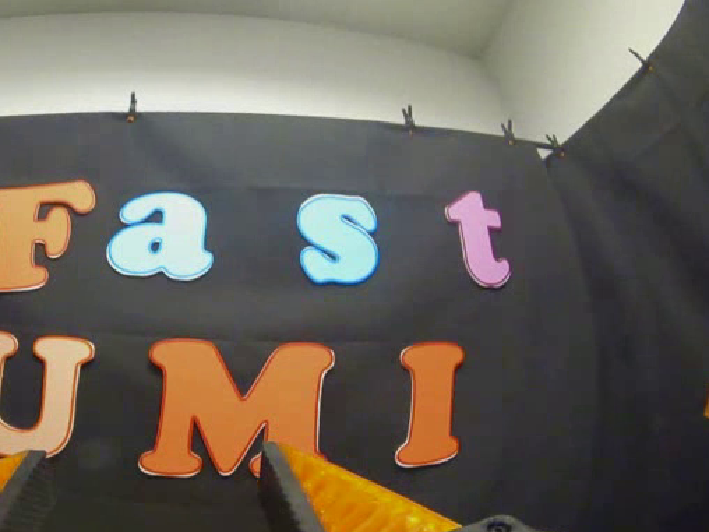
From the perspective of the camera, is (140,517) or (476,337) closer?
(140,517)

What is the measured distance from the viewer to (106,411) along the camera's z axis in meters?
0.635

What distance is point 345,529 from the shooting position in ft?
0.315

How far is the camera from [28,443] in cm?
56.0

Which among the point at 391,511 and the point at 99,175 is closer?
the point at 391,511

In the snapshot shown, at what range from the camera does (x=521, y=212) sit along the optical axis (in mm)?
1110

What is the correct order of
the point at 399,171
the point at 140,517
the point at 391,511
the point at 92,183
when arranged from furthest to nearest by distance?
the point at 399,171 → the point at 92,183 → the point at 140,517 → the point at 391,511

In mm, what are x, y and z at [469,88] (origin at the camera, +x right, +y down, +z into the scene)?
(822, -1147, 2475)

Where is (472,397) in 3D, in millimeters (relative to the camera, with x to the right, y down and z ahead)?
(283, 305, 904)

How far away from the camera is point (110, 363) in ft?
2.176

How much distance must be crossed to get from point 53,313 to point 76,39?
77.78 inches

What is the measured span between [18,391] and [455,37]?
2962mm

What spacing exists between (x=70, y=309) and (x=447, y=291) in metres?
0.759

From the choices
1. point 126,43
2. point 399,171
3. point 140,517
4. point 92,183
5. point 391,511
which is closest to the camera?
point 391,511

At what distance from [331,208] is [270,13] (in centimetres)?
195.4

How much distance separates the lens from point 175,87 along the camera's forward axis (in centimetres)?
180.0

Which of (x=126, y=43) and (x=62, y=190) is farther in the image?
(x=126, y=43)

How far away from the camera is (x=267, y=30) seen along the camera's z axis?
2.113 m

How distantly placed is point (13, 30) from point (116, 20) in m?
0.615

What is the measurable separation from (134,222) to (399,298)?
1.837 ft

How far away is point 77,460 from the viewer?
0.589 meters

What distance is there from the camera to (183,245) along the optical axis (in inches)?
31.28

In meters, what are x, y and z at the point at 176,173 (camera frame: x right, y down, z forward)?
(-0.368, -0.225, 0.859)
